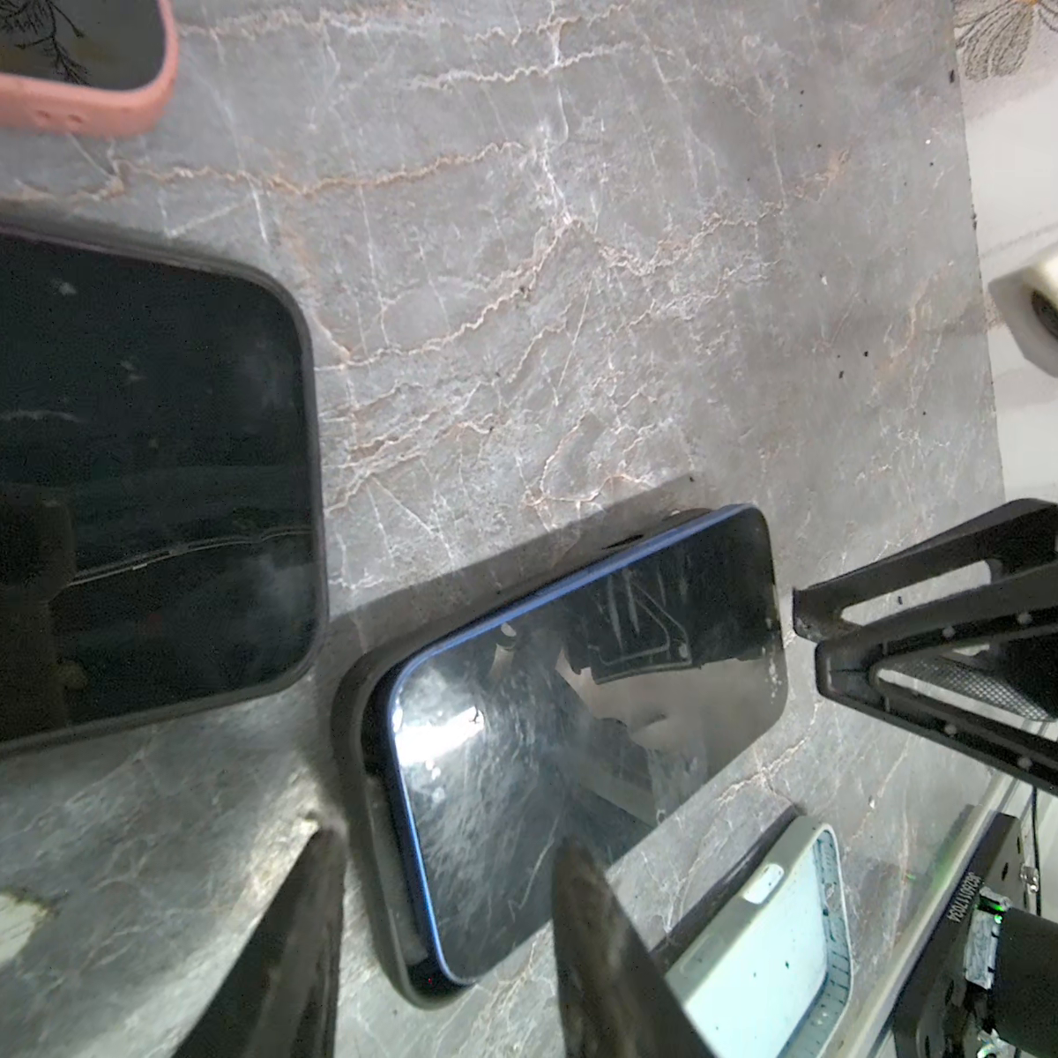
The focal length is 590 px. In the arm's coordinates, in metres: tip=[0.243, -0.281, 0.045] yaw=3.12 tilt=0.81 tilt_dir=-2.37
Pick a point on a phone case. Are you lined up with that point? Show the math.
Phone case: at (361, 733)
Going straight down, the gripper lands at: (359, 808)
Offset right in the image ≈ 0.000 m
Offset up in the image ≈ 0.014 m
Image right, in the arm's axes = (cos(yaw), sin(yaw)) = (cos(3.12), sin(3.12)) = (-1.000, 0.022)
Image up, in the arm's axes = (-sin(yaw), cos(yaw)) = (-0.022, -1.000)
Move = offset right × image right + offset up × image up = 0.000 × (-1.000, 0.022) + 0.014 × (-0.022, -1.000) = (0.000, -0.014) m
Goal = tip + move = (0.243, -0.281) + (0.000, -0.014) = (0.243, -0.295) m
Length of the move = √(0.000² + (-0.014)²) = 0.014 m
Lined up (within 0.02 m)? 0.014 < 0.02, so yes
